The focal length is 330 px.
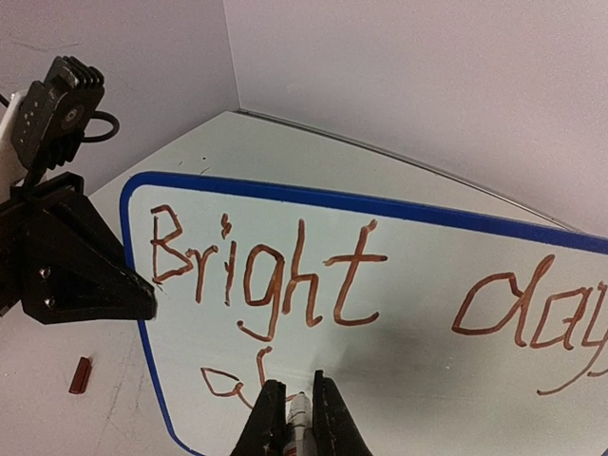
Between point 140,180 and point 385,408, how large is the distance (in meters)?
0.15

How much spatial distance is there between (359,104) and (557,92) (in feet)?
1.05

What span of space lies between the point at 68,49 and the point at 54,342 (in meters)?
0.43

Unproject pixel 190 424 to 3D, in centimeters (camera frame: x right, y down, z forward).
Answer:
(-7.0, 12.6, 18.0)

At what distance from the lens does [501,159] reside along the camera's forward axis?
416mm

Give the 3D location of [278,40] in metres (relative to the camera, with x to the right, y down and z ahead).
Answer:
(-0.036, -0.353, 0.538)

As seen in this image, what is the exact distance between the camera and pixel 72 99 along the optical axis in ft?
0.36

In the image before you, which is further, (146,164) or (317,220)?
(146,164)

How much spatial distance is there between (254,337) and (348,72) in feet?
1.59

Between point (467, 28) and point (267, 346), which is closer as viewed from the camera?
point (267, 346)

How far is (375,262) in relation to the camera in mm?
115

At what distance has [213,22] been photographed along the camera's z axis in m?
0.56

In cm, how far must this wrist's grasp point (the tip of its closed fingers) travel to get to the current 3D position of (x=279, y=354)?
4.8

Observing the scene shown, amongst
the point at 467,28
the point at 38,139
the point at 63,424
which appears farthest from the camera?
the point at 467,28

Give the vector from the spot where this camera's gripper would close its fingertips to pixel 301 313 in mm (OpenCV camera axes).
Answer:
(-1, -17, 37)

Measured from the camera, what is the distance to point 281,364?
142 mm

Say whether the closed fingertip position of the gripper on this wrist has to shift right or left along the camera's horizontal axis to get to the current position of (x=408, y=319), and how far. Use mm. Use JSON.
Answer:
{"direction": "right", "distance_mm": 40}

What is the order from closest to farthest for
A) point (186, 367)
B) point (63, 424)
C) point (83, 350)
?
1. point (186, 367)
2. point (63, 424)
3. point (83, 350)

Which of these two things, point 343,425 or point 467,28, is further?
point 467,28

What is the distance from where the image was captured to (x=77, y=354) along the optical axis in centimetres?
28.2

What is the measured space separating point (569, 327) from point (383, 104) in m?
0.47

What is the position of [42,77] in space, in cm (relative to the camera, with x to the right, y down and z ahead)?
(-39.1, -23.4, 35.7)

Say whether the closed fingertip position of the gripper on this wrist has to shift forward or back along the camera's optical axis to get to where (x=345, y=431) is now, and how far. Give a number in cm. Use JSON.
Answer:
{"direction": "back", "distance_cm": 2.8}

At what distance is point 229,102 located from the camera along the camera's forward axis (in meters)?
0.69

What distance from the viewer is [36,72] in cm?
34.6

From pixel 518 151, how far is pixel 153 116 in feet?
2.04

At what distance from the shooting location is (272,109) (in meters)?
0.66
